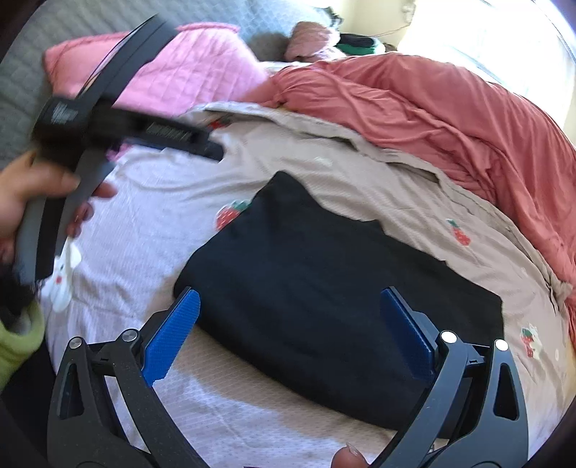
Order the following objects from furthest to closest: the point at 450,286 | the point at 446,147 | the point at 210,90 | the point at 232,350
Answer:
the point at 210,90, the point at 446,147, the point at 450,286, the point at 232,350

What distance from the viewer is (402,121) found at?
44.7cm

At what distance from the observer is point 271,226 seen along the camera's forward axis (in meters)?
0.26

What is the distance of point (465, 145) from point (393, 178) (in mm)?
247

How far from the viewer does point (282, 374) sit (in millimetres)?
153

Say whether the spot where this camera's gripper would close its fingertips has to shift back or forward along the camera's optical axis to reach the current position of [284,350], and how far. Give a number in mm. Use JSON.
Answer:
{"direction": "forward", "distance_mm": 35}

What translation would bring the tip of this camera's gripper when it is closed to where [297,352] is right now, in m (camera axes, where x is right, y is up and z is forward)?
(0.008, -0.066, 0.037)

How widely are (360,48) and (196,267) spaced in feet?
6.04

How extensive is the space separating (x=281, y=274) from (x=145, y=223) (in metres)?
0.20

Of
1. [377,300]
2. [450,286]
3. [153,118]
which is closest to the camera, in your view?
[153,118]

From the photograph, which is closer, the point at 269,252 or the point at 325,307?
the point at 325,307

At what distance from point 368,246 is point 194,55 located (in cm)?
66.5

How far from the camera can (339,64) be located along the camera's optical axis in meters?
0.61

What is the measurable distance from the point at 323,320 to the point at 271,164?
0.29 metres

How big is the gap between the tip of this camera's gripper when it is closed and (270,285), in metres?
0.08

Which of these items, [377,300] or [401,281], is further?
[401,281]

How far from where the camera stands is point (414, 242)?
1.012 ft

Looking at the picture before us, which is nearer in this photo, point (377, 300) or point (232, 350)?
point (232, 350)

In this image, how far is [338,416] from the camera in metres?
0.14

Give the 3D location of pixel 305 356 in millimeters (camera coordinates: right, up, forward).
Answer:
(15, -107, 164)

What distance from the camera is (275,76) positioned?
631 millimetres

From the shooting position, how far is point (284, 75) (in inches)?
23.73

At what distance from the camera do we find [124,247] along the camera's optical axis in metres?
0.23

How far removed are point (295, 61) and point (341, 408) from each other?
3.992ft

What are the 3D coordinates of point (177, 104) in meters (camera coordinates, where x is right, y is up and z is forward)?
(-0.274, 0.312, 0.440)

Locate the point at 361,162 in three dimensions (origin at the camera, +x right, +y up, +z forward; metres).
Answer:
(0.161, 0.144, 0.446)

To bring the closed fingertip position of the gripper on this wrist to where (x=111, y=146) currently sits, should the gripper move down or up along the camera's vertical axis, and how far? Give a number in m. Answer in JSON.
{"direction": "up", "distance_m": 0.090}
